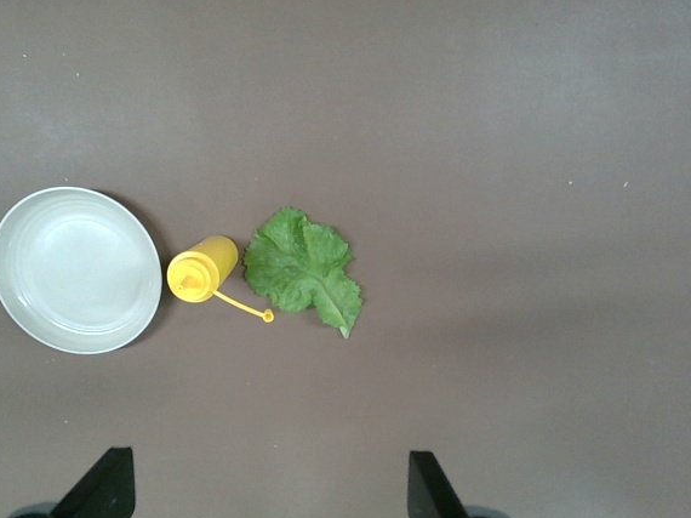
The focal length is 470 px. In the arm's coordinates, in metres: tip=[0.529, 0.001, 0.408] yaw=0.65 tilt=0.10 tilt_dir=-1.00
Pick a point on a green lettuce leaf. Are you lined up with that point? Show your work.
Green lettuce leaf: at (296, 257)
Where the gripper would land: (296, 269)
Gap right in the image ≈ 0.001 m
Gap up in the image ≈ 0.013 m
Image right, in the arm's axes = (cos(yaw), sin(yaw)) = (cos(0.65), sin(0.65)) = (0.796, 0.605)
Image up, in the arm's axes = (-sin(yaw), cos(yaw)) = (-0.605, 0.796)
Move = gap right * image right + gap up * image up = 0.001 * (0.796, 0.605) + 0.013 * (-0.605, 0.796) = (-0.007, 0.011) m
Goal = tip + move = (0.529, 0.001) + (-0.007, 0.011) = (0.522, 0.012) m
Distance to move = sqrt((-0.007)^2 + 0.011^2) = 0.013 m
Lined up (within 0.02 m)? 0.013 < 0.02, so yes
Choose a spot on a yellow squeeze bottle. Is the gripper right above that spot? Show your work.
Yellow squeeze bottle: at (199, 269)
Where the gripper would land: (296, 269)
Gap right in the image ≈ -0.081 m
Gap up in the image ≈ 0.024 m
Image right, in the arm's axes = (cos(yaw), sin(yaw)) = (cos(0.65), sin(0.65)) = (0.796, 0.605)
Image up, in the arm's axes = (-sin(yaw), cos(yaw)) = (-0.605, 0.796)
Move = gap right * image right + gap up * image up = -0.081 * (0.796, 0.605) + 0.024 * (-0.605, 0.796) = (-0.079, -0.030) m
Goal = tip + move = (0.529, 0.001) + (-0.079, -0.030) = (0.450, -0.029) m
Distance to move = sqrt((-0.079)^2 + (-0.030)^2) = 0.085 m
Lined up (within 0.02 m)? 0.085 >= 0.02, so no
